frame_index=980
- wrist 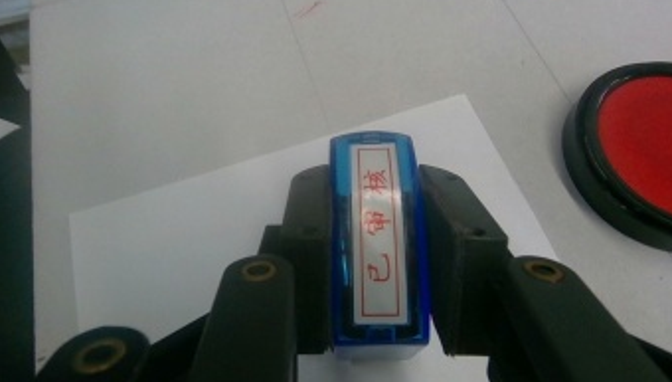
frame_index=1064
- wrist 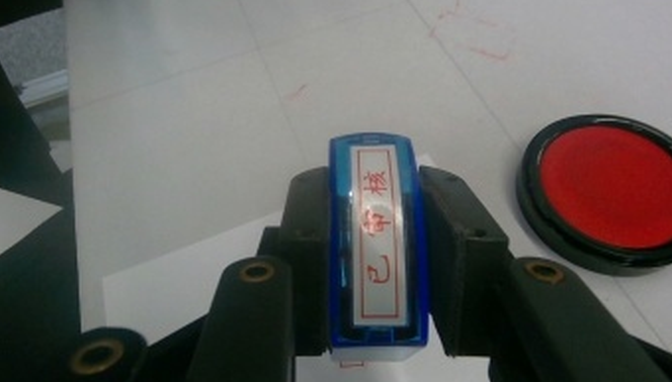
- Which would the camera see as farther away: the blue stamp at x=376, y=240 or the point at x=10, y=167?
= point at x=10, y=167
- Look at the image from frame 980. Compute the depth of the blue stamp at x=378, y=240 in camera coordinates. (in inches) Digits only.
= 3.4
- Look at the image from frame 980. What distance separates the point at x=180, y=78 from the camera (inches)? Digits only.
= 6.7
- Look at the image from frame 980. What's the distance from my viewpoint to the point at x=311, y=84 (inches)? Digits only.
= 6.6
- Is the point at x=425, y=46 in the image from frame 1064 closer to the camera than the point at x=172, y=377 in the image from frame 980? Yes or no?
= No
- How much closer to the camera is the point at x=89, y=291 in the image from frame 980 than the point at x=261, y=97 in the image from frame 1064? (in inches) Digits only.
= 3.3
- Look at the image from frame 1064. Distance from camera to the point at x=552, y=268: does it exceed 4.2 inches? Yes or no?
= No
